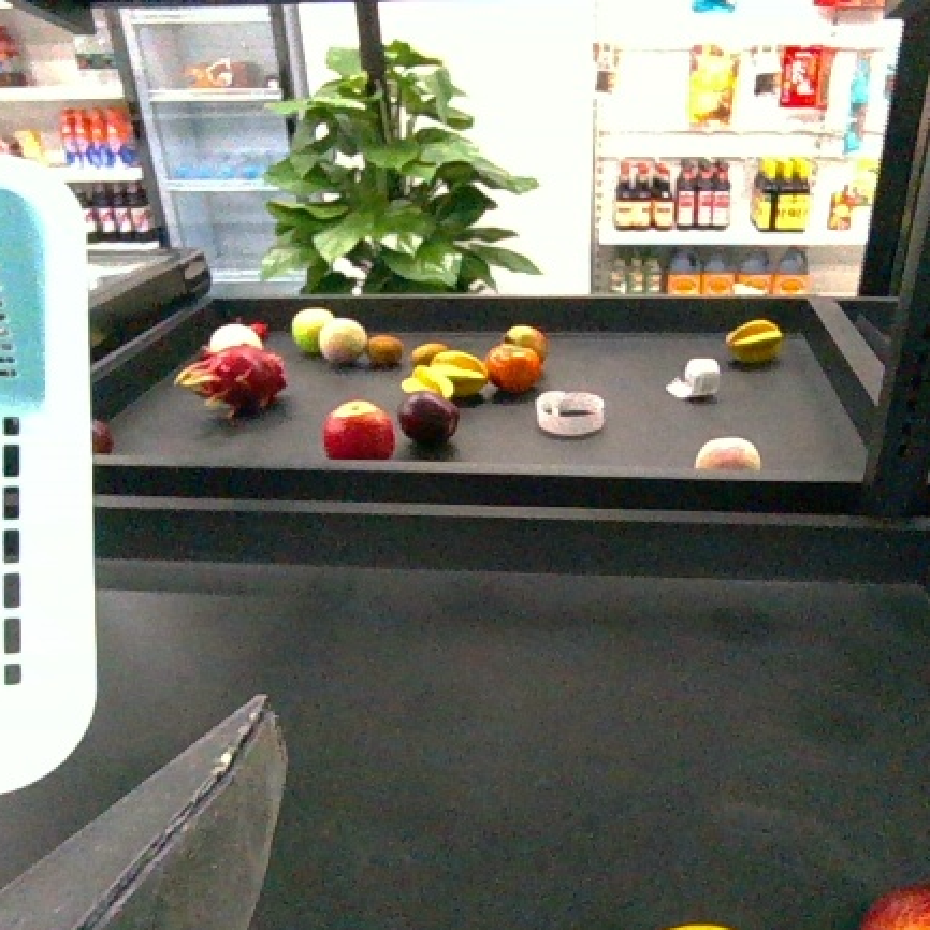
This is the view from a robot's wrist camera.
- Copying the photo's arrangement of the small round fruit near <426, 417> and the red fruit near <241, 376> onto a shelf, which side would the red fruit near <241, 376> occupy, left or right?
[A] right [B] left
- B
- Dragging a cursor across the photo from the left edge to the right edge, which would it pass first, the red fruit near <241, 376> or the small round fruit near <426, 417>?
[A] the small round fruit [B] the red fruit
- B
